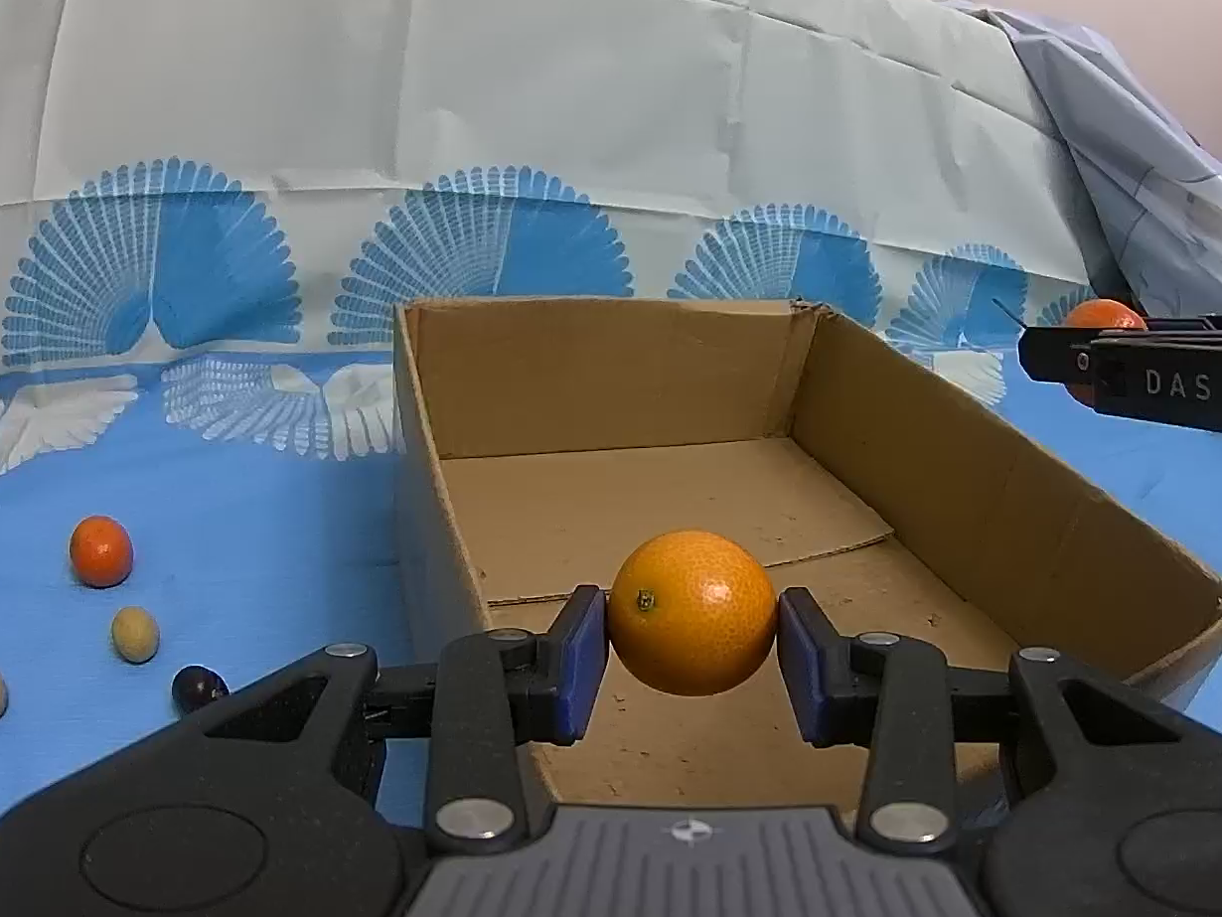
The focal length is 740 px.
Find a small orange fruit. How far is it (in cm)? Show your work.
Location: (692, 606)
Endpoints: (690, 531), (690, 694)
Size in the image = 694 - 531 = 163 px
Actual size ≈ 3.4 cm
Distance from the camera = focal length * actual size / size in the image = 740 * 3.4 / 163 = 15.4 cm
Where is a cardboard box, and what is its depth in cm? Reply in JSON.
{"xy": [559, 431], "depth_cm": 46.0}
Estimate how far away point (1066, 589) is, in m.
0.33
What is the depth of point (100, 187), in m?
0.41
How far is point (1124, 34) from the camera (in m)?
1.13
